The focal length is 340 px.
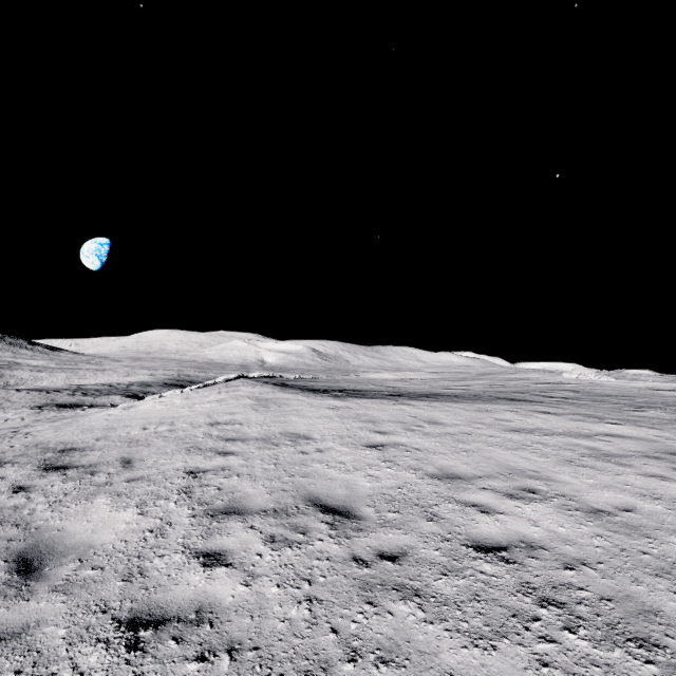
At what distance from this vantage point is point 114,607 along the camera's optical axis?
142 inches

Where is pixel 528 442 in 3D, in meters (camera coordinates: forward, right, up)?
(8.71, 4.91, -2.68)

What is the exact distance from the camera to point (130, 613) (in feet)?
11.5

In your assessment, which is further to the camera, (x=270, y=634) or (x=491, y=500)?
(x=491, y=500)

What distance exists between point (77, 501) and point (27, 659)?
4.05m

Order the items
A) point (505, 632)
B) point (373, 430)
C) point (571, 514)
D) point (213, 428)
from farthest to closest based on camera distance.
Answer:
point (213, 428), point (373, 430), point (571, 514), point (505, 632)

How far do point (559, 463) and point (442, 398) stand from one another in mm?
7315

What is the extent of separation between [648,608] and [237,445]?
805 centimetres

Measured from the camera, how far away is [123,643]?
312 centimetres

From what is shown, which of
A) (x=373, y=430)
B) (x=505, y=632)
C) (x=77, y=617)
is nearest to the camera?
(x=505, y=632)

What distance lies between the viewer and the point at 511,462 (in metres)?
7.41

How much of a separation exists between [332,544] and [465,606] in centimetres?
179

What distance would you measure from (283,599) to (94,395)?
187 feet

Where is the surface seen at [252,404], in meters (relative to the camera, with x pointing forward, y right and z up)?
(13.55, -3.41, -2.65)

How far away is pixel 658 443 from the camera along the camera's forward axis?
8.57 m

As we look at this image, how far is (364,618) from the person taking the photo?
11.1 feet

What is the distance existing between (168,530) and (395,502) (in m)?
3.62

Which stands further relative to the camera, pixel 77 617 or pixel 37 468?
pixel 37 468

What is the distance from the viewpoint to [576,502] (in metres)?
5.69

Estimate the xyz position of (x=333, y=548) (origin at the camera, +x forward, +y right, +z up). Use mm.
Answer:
(4527, -64, -2823)

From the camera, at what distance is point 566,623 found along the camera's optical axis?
3.27 meters

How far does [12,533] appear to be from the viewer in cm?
533

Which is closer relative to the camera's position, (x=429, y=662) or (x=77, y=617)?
(x=429, y=662)
